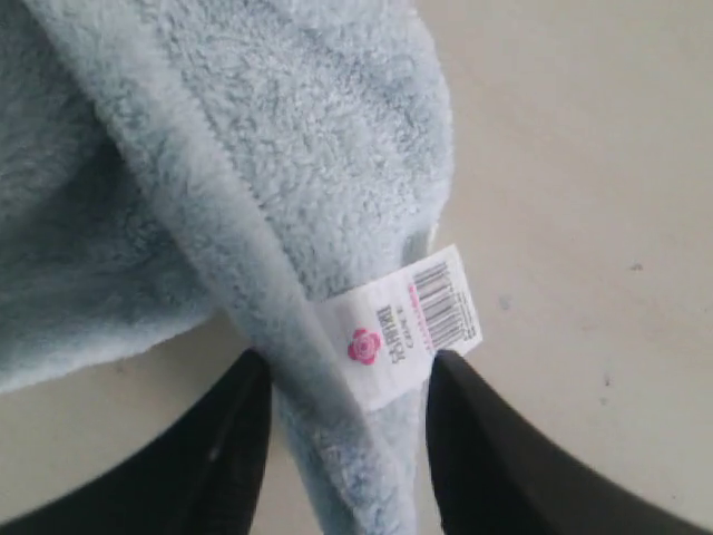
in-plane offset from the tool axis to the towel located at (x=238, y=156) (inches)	1.0 left, 1.9 up
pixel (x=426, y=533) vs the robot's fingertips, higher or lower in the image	lower
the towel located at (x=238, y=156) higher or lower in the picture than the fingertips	higher
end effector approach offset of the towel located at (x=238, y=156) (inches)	0.7
